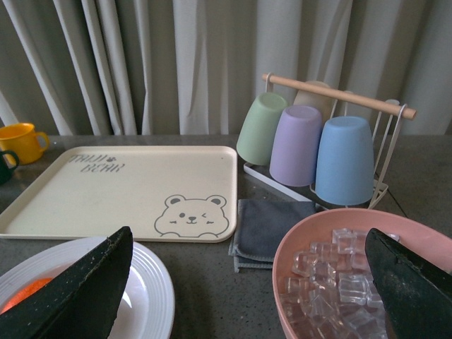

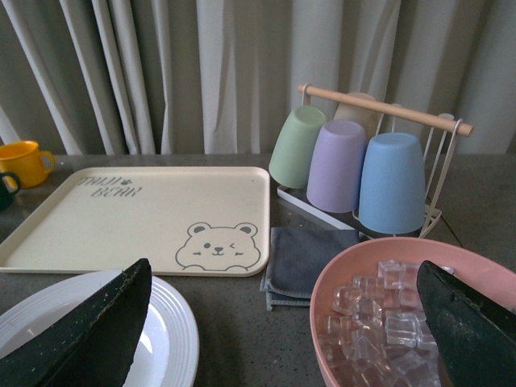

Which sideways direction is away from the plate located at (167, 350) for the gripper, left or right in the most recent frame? right
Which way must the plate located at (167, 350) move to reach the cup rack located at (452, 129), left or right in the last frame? right
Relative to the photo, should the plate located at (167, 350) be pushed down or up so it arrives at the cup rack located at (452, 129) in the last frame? up
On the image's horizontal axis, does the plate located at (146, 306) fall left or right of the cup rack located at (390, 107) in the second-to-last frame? left
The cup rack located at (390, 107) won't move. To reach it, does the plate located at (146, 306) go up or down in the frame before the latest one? up
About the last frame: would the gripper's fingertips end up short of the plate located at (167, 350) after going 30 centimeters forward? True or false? false
